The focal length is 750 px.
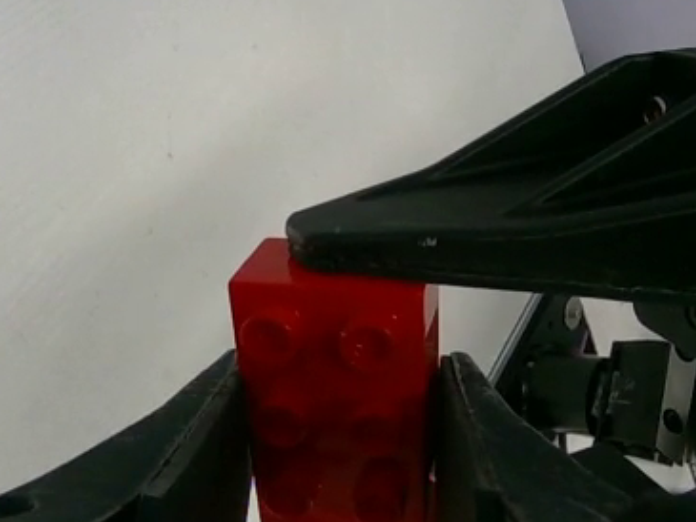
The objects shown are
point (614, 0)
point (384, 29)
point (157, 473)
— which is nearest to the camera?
point (157, 473)

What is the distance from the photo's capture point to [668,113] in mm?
131

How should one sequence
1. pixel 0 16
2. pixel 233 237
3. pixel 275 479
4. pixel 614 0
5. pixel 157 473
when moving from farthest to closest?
pixel 614 0 → pixel 233 237 → pixel 0 16 → pixel 275 479 → pixel 157 473

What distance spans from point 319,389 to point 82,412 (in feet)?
0.703

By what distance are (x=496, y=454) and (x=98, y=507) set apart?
0.047 metres

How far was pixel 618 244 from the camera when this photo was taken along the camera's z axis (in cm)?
11.1

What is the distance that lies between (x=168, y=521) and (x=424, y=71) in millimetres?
426

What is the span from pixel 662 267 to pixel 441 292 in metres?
0.385

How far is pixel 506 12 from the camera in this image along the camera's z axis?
0.547 m

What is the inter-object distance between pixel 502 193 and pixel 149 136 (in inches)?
9.08

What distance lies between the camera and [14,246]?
0.285 meters

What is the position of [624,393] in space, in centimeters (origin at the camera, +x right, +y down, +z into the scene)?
(18.8, 9.0, 49.8)

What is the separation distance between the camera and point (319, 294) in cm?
12.0

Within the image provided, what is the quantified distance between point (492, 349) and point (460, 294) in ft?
0.210

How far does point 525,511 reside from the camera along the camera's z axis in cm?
6.9

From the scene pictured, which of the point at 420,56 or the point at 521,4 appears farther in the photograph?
the point at 521,4

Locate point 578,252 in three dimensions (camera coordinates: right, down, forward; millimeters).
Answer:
(35, -1, 113)

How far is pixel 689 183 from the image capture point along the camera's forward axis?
5.15 inches

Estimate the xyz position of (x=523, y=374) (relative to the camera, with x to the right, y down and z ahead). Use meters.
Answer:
(0.135, 0.087, 0.568)

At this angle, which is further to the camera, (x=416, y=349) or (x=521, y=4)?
(x=521, y=4)

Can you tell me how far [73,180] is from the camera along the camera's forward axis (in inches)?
11.91

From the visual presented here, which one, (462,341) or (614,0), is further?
(614,0)

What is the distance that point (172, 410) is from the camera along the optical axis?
0.109 metres
